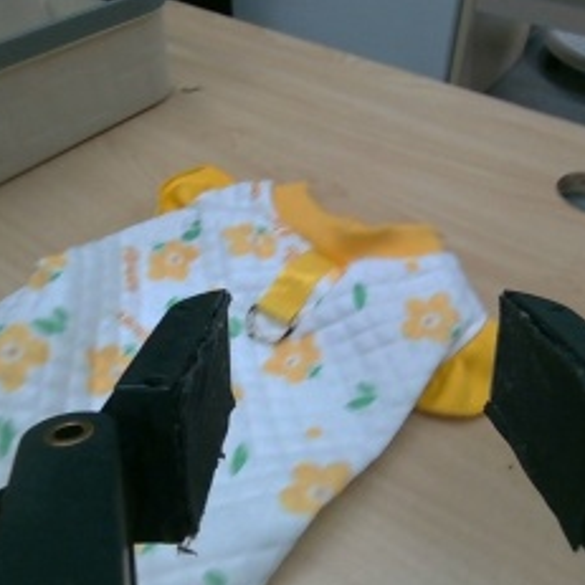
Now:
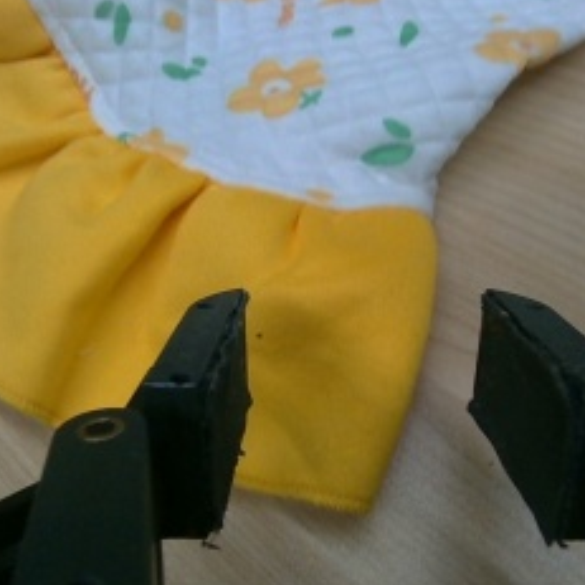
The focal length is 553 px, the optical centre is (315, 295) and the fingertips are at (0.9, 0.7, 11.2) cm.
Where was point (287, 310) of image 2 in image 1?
out of view
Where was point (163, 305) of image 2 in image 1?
out of view
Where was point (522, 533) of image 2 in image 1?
out of view
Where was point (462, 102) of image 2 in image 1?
[267, 552]
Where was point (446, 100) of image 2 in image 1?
[255, 551]
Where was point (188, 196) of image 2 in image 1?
out of view
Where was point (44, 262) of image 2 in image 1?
out of view
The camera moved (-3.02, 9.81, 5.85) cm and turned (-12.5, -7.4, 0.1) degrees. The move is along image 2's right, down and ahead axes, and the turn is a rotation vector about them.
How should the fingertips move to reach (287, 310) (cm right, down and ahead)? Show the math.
Match in image 1: out of view, so can't triangulate
Depth: about 12.7 cm
Right of the camera = (x - centre x) * depth / focal length = (287 - 315) * 12.7 / 553 = -0.6 cm
Down from the camera = (y - centre y) * depth / focal length = (310 - 295) * 12.7 / 553 = 0.3 cm
From the fingertips = (right, down, depth) - fingertips = (-0.6, 0.3, 12.7) - (0.9, 0.7, 11.2) = (-1.5, -0.4, 1.5) cm
Between the fingers? maybe
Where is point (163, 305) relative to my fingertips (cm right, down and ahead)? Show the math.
Match in image 1: out of view, so can't triangulate
Depth: about 13.9 cm
Right of the camera = (x - centre x) * depth / focal length = (163 - 315) * 13.9 / 553 = -3.8 cm
Down from the camera = (y - centre y) * depth / focal length = (305 - 295) * 13.9 / 553 = 0.3 cm
From the fingertips = (right, down, depth) - fingertips = (-3.8, 0.3, 13.9) - (0.9, 0.7, 11.2) = (-4.7, -0.4, 2.7) cm
Between the fingers? no
